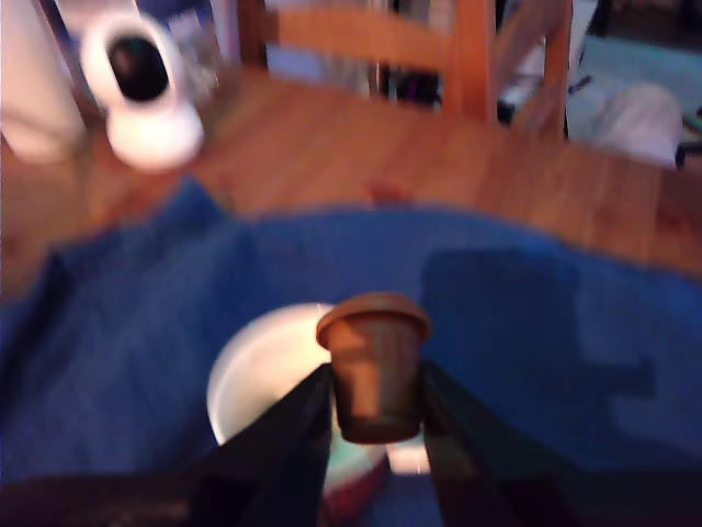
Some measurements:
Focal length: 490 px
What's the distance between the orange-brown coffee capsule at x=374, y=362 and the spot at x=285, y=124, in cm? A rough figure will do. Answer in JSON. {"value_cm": 44}
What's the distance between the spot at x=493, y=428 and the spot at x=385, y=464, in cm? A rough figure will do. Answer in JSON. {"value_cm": 15}
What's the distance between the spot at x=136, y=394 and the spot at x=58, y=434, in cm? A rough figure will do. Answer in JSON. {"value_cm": 4}
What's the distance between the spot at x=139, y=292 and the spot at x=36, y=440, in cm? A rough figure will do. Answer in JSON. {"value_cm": 9}
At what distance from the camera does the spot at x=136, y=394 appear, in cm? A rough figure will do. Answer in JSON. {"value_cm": 24}
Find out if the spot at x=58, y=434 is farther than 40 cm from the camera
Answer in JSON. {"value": false}
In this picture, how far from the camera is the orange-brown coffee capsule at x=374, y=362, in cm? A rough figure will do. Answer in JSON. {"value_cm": 11}
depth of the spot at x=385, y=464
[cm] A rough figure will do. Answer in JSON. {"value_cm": 23}
